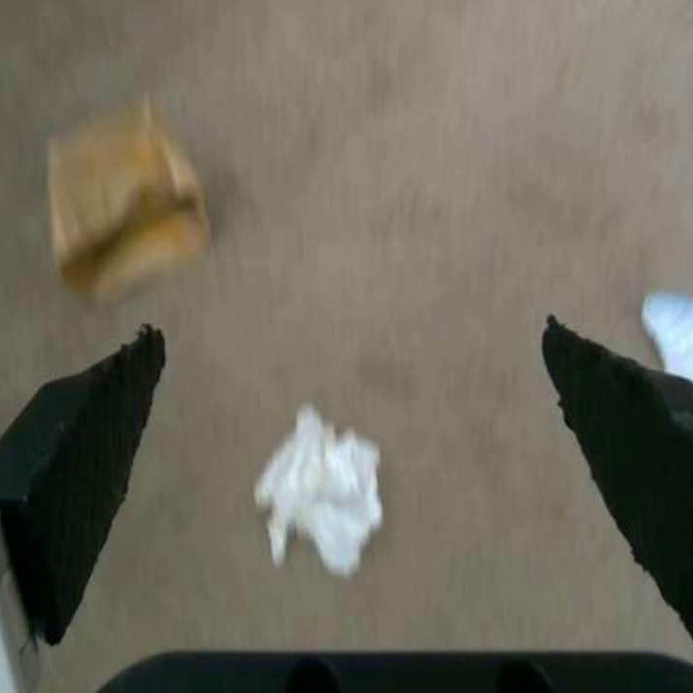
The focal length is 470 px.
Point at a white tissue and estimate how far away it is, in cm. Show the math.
Location: (322, 495)
Endpoints: (264, 467), (374, 532)
Size in pixels = sqrt((374 - 264)**2 + (532 - 467)**2) = 128 px
True size ~ 11.5 cm
Distance from the camera = focal length * true size / size in pixels = 470 * 11.5 / 128 = 42.2 cm
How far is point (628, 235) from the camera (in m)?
0.53
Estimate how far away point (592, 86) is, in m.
0.61
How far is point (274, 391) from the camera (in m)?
0.49
